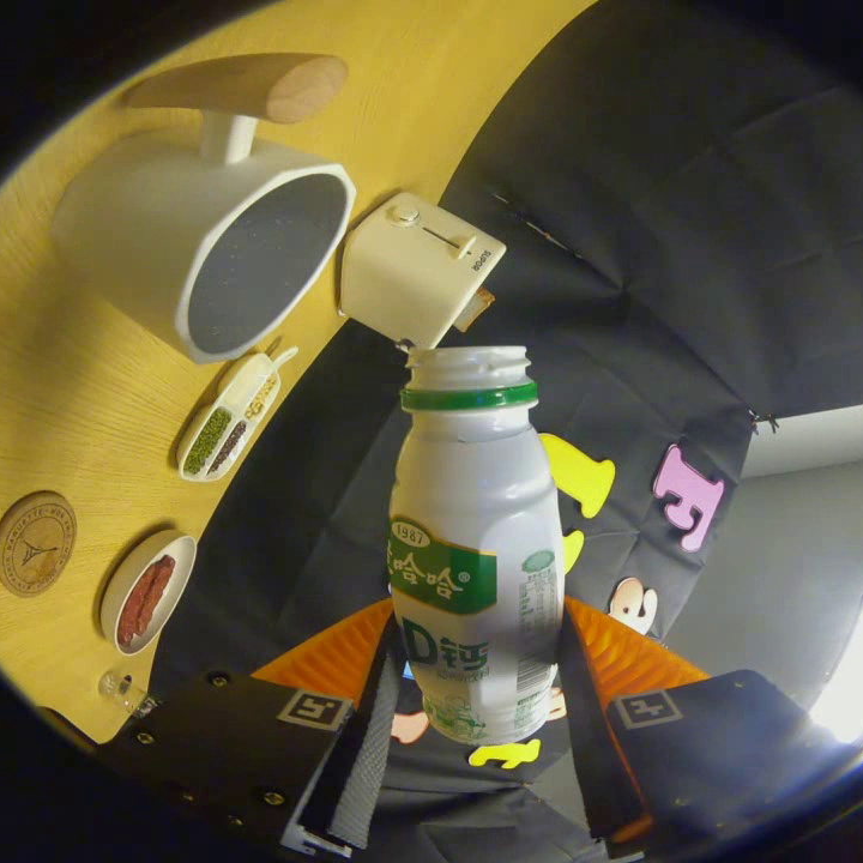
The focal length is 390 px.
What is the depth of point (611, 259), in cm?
107.2
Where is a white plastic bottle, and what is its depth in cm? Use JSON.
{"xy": [474, 531], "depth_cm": 9.9}
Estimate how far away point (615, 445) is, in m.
1.150
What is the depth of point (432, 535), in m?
0.101
